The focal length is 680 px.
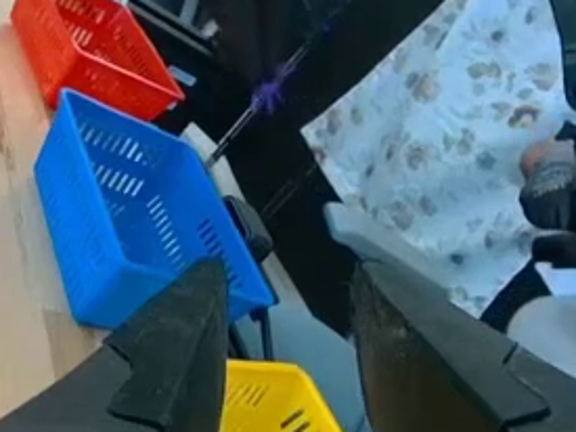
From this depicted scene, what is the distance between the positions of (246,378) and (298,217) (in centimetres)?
235.5

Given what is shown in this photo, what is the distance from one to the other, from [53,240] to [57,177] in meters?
0.04

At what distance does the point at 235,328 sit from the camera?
460 mm

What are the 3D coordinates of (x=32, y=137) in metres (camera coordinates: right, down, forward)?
(-0.180, -0.055, 0.462)

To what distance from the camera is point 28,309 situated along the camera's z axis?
1.111 ft

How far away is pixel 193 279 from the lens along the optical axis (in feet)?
0.31

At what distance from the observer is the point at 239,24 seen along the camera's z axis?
335 mm

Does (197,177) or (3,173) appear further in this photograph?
(197,177)

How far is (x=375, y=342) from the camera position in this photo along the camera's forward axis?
92 millimetres

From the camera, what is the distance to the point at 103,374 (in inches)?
2.63

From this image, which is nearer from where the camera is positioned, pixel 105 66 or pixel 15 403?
pixel 15 403

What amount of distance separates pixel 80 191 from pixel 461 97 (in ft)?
6.30

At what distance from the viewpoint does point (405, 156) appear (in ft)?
7.40

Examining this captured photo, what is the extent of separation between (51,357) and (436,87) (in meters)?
2.03

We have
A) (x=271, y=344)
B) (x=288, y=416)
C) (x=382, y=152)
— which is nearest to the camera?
(x=288, y=416)

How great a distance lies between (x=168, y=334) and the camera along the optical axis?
7.6 centimetres

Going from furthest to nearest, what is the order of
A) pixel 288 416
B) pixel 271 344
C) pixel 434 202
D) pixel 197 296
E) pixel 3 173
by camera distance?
pixel 434 202 > pixel 271 344 > pixel 3 173 > pixel 288 416 > pixel 197 296

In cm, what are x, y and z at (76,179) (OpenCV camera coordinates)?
(-11.9, -2.0, 37.1)

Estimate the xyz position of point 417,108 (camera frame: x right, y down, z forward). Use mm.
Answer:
(421, -356, 2249)

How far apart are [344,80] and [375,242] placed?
1.73 metres

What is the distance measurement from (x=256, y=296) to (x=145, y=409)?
1.091ft

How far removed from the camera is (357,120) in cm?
241.0
